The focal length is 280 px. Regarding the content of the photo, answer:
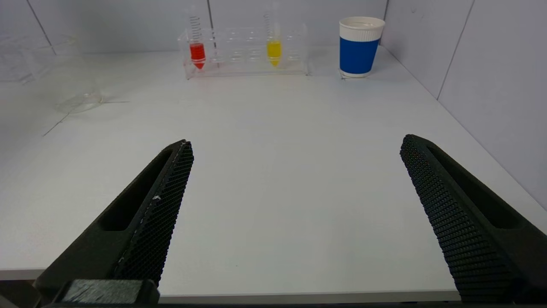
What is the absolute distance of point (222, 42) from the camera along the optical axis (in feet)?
2.192

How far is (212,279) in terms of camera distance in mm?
222

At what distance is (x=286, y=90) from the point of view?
1.586 feet

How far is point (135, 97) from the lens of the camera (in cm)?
48.4

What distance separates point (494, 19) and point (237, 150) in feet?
1.111

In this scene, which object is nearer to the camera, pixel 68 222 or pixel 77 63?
pixel 68 222

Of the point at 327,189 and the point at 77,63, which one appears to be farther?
the point at 77,63

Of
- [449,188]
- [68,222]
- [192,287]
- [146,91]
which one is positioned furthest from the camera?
[146,91]

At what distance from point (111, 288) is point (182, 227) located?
0.696ft

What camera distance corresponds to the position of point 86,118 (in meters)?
0.432

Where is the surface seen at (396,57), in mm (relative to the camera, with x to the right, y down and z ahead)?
(256, -211, 587)

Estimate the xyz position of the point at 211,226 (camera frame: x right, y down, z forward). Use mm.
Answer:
(-61, 65, 263)

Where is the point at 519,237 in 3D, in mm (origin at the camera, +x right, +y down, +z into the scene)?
(62, 20, 70)

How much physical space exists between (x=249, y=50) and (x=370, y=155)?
40.6 centimetres

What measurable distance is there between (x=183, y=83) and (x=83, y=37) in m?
0.351

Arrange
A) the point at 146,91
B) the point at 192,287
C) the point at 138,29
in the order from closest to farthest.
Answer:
the point at 192,287, the point at 146,91, the point at 138,29

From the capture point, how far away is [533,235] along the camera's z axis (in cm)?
7.0

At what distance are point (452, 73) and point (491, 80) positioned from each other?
0.079 metres

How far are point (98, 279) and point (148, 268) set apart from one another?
0.020 m

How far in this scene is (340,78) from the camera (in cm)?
51.9

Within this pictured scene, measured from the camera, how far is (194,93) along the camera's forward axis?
486 millimetres

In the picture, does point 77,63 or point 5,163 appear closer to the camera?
point 5,163

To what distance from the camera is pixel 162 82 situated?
1.728ft
